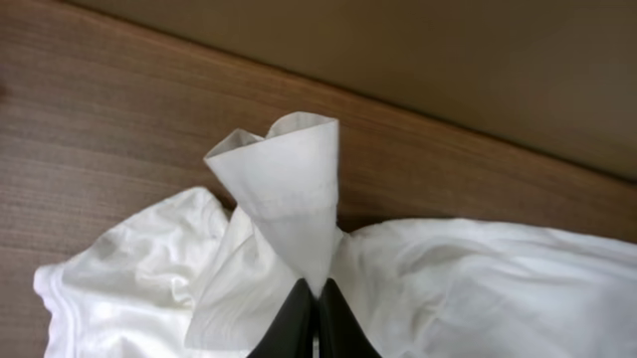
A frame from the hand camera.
[request] Is point x=54, y=271 further back in the scene than point x=573, y=322?
[reply] Nope
[request] How far does point x=167, y=271 sit from point x=42, y=231? Measure in centimetres.
[reply] Roughly 8.7 cm in a straight line.
[request] Between point x=130, y=168 and point x=54, y=261, how far is it? Measure in centimetres.
[reply] It comes to 7.7 cm.
[request] Report the depth value at point x=167, y=271. Measure in centimetres.
[reply] The camera is 22.4 cm from point x=167, y=271.
[request] In three-dimensional space, how far apart are point x=54, y=271 and point x=573, y=322? Measure in centimetres.
[reply] 42.3 cm
[request] What's the z-distance of point x=54, y=261 from the camera? Measure in centimetres.
[reply] About 21.4 cm.
[request] Order point x=467, y=40 and point x=130, y=168 by distance to the camera: which is closest?
[reply] It looks like point x=467, y=40 is nearer.
